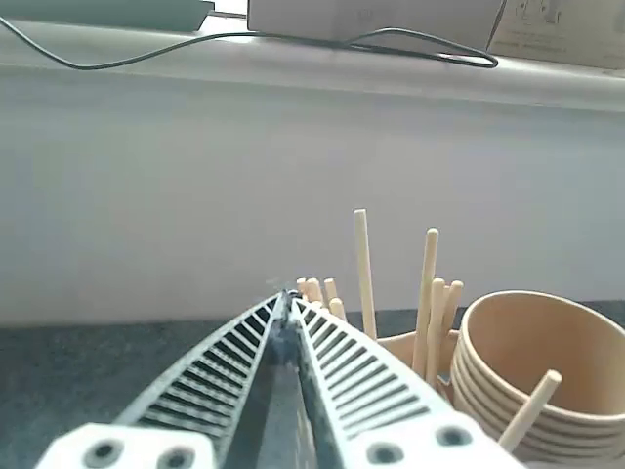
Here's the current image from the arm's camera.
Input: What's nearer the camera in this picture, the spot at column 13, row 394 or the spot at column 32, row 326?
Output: The spot at column 13, row 394
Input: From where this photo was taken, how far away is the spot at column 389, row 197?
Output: ~42.6 cm
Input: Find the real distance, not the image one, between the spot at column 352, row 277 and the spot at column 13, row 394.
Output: ~31.4 cm
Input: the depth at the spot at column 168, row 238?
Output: ~40.7 cm
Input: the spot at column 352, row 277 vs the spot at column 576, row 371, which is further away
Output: The spot at column 352, row 277
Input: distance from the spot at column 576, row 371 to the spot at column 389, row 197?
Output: ~24.2 cm
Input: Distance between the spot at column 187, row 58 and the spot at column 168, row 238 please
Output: ~17.2 cm
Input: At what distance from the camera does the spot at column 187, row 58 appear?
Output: ~29.5 cm
